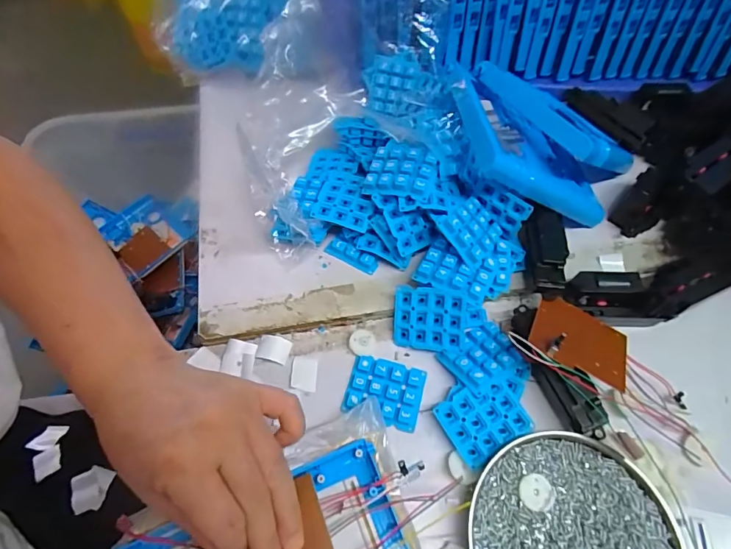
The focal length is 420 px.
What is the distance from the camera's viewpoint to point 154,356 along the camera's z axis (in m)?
0.265

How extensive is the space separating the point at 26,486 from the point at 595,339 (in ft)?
1.543

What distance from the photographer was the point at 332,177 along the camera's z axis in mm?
396

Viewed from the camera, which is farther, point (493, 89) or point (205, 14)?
point (205, 14)

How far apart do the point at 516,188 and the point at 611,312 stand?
0.133 metres

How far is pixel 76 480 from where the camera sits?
13.53 inches

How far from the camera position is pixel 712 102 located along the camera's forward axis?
0.423 m

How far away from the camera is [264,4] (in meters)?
0.451

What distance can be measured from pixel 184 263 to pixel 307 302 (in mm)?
512

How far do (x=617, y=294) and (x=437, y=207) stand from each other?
0.168 m

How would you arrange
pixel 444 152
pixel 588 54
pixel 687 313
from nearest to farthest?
pixel 444 152 → pixel 687 313 → pixel 588 54

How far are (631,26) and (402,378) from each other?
0.437 meters

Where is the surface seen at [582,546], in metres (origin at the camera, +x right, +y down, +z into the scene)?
(0.145, 0.181, 0.279)

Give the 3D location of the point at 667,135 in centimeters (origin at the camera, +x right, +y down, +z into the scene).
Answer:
(30.9, -14.3, 42.8)

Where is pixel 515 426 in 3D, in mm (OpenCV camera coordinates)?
(112, 113, 312)

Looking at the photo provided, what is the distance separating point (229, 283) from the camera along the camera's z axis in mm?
367

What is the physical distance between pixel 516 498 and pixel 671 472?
0.120 m

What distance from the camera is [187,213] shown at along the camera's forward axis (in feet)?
2.871

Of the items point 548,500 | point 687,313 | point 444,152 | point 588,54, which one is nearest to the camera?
point 548,500

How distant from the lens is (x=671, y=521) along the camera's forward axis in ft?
0.914

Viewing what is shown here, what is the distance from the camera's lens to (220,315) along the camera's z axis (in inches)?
13.89

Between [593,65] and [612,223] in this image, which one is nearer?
[612,223]

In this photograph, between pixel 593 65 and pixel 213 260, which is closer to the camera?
pixel 213 260
